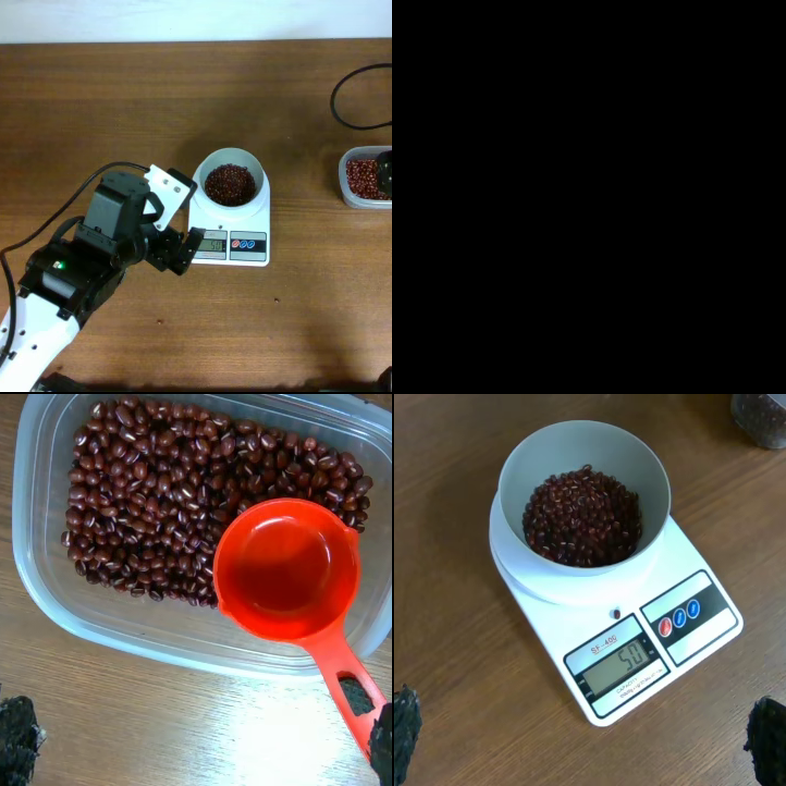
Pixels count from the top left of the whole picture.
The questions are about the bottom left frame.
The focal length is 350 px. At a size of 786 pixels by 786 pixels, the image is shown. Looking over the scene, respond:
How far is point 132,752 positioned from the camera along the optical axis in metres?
0.267

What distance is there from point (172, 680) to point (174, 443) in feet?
0.509

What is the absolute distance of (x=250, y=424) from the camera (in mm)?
147

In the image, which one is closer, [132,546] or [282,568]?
[282,568]

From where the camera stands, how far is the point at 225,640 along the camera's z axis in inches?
9.14

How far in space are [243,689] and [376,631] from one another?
0.388ft

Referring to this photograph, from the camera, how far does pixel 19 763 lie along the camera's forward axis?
0.088m

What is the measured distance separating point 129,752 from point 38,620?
0.119 metres

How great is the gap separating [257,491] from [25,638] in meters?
0.183

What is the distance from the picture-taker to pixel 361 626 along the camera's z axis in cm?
15.1

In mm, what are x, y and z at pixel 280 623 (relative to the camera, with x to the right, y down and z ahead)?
(37, 14, 153)

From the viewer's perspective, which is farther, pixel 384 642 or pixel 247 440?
pixel 384 642

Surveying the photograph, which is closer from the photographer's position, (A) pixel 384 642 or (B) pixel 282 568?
(B) pixel 282 568

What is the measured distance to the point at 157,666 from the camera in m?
0.242

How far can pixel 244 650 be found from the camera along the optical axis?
0.766 ft

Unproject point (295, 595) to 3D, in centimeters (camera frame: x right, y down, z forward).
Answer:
(4.5, 0.3, 15.6)

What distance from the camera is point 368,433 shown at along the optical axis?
5.01 inches
